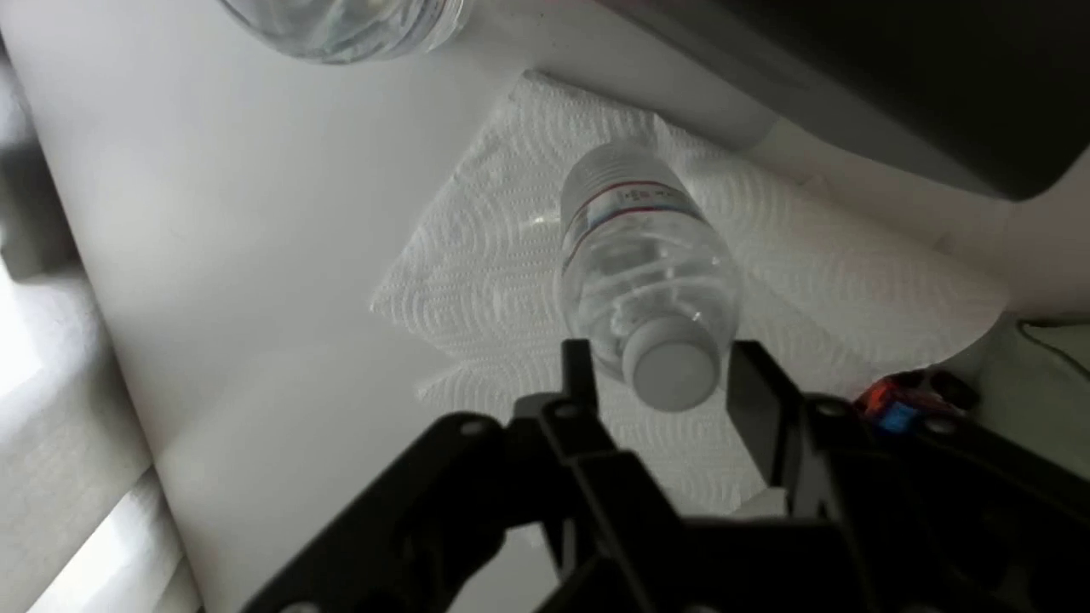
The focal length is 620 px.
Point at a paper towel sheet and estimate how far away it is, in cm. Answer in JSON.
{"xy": [864, 307], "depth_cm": 34.9}
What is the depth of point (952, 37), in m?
0.138
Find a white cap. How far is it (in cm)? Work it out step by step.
Pixel: (671, 352)
Opposite edges: (642, 325), (703, 401)
Size in pixels = √((703 − 642)² + (401 − 325)²) = 97 px
Real size ≈ 2.6 cm
Distance from the camera = focal length × real size ÷ size in pixels = 620 × 2.6 ÷ 97 = 16.6 cm
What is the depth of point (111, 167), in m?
0.343
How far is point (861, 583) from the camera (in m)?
0.077
